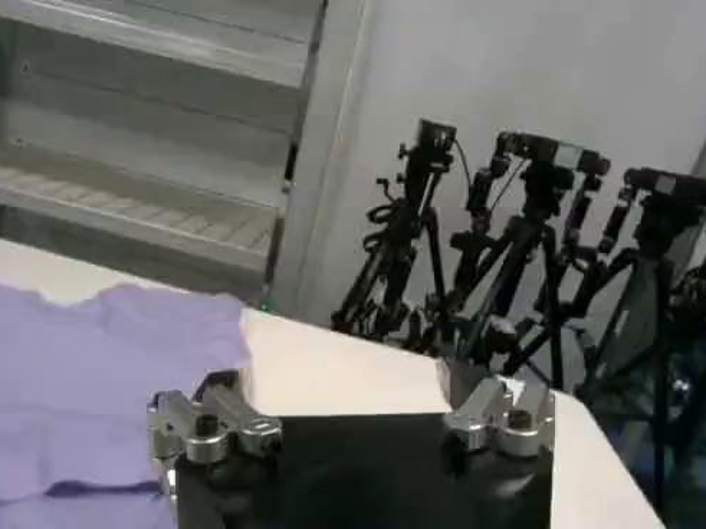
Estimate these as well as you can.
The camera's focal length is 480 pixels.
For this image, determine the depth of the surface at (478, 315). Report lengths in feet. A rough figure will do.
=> 4 ft.
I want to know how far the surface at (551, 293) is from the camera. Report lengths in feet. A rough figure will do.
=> 4 ft.
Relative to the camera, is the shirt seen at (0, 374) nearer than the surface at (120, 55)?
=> Yes.
